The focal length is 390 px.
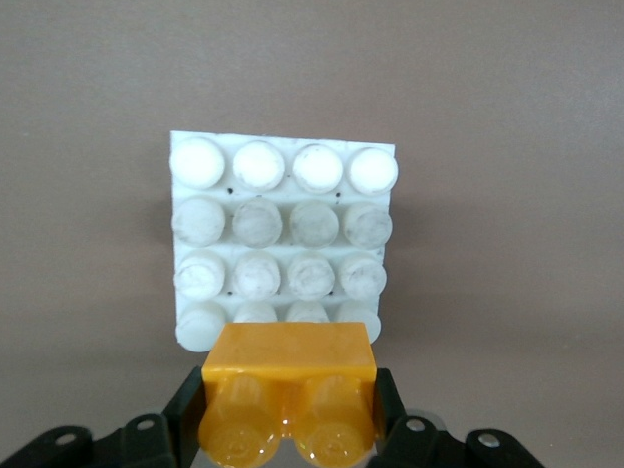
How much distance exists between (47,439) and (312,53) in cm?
20.6

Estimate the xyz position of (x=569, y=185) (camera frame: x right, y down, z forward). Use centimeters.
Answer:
(17.7, -3.3, 26.1)

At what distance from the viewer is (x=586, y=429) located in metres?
0.32

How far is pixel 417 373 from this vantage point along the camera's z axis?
0.28 meters

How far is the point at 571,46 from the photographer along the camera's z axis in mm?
238

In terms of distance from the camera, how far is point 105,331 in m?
0.24

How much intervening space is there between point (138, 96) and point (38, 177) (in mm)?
70

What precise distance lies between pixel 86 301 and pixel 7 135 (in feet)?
0.32

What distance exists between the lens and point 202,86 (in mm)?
212

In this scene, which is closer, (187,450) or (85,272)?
(187,450)

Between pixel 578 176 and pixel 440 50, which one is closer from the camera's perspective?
pixel 440 50

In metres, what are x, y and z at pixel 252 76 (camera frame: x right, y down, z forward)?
(-0.033, -0.088, 0.215)

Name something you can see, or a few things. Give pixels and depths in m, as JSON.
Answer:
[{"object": "yellow block", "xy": [289, 395], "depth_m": 0.133}]

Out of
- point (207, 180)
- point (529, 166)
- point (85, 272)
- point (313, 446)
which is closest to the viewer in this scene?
point (313, 446)

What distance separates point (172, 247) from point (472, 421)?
26.0 cm

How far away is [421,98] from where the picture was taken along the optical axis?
232 millimetres

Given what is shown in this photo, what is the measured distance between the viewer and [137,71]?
0.20 meters

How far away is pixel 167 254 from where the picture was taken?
23.2cm
